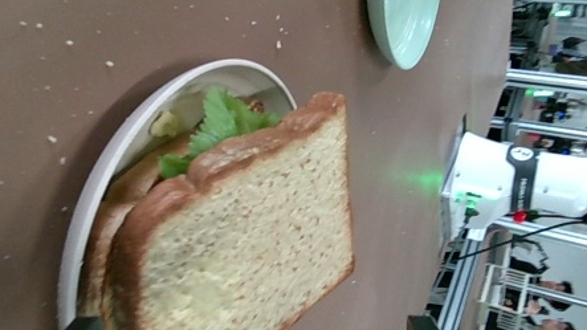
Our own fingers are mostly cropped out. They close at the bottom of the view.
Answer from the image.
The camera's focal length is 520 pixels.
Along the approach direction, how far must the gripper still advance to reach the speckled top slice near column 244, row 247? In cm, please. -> The forward offset of the speckled top slice near column 244, row 247 from the gripper's fingertips along the approach axis is 8.4 cm.
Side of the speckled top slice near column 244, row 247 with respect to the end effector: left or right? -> The speckled top slice near column 244, row 247 lies to the gripper's left.
